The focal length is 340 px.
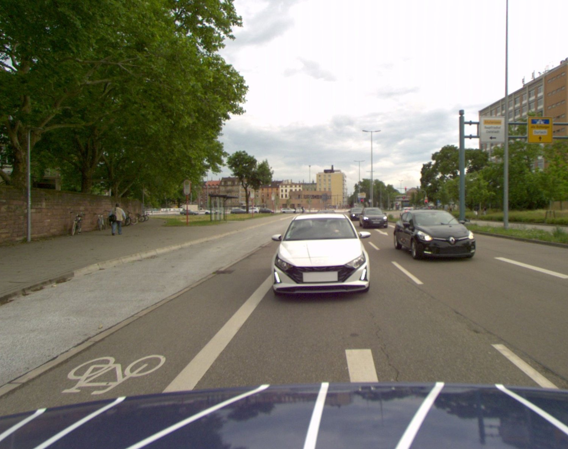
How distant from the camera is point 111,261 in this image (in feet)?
35.5

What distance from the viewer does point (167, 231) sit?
74.2ft

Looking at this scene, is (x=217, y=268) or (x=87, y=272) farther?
(x=217, y=268)

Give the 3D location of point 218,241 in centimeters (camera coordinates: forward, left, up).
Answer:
(1809, 318, -85)

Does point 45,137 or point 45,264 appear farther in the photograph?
point 45,137

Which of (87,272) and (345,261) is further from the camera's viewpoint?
(87,272)

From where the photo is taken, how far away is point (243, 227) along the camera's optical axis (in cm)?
2677

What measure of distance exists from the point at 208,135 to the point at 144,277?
14.6 meters

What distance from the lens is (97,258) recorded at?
1142 centimetres

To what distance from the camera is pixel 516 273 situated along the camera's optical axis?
7.55 meters

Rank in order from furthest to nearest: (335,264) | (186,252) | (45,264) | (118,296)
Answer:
(186,252) > (45,264) > (118,296) > (335,264)

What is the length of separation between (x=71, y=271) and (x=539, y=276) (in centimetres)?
1123

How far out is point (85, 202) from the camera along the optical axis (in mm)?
20668

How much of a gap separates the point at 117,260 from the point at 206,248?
480 centimetres

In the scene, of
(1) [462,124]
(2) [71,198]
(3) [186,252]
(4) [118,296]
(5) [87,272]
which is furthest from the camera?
(1) [462,124]

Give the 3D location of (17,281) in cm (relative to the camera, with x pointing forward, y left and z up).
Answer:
(825, 568, -121)

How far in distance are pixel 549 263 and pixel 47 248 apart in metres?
16.8

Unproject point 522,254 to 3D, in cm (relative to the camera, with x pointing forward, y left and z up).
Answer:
(1012, -775, -97)

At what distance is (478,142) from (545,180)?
1170 centimetres

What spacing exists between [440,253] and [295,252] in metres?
4.93

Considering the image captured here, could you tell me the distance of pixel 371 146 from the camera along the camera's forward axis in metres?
46.6

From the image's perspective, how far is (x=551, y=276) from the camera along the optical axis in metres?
6.97

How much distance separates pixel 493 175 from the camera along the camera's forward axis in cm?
4825
